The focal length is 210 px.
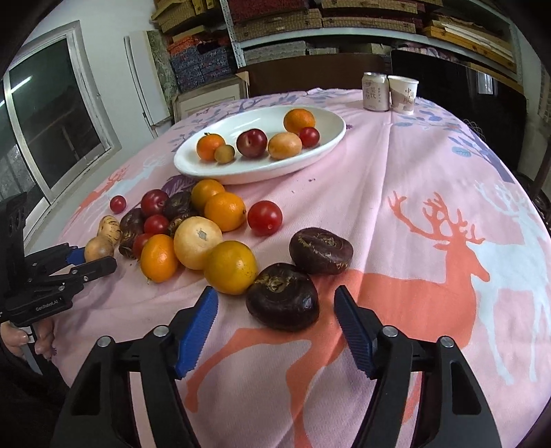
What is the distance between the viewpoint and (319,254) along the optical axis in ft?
0.40

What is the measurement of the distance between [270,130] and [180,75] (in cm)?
158.0

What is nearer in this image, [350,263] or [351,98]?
[350,263]

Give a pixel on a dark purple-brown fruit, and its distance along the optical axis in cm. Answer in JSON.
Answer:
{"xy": [282, 300], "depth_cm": 11.7}

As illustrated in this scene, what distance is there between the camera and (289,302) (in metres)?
0.11

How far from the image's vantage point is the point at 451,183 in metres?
0.17

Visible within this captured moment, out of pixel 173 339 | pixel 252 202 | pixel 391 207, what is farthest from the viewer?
pixel 252 202

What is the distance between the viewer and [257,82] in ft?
3.54

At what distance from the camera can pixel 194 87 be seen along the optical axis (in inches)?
50.10

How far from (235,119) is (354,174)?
27.4 cm

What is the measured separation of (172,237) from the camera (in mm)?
181

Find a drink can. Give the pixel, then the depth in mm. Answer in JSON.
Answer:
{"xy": [375, 91], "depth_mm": 349}

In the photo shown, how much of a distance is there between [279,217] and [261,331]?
0.295 feet

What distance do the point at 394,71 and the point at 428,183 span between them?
1043 mm

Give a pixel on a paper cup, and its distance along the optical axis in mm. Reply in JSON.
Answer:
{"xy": [403, 95], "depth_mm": 321}

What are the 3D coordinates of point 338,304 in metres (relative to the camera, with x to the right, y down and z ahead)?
(0.033, 0.037, 0.106)

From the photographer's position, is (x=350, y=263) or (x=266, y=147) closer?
(x=350, y=263)

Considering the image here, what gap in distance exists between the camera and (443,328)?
0.305 ft

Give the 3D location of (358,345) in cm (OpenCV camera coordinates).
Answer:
(3.3, 4.6, 7.4)

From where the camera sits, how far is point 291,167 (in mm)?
210
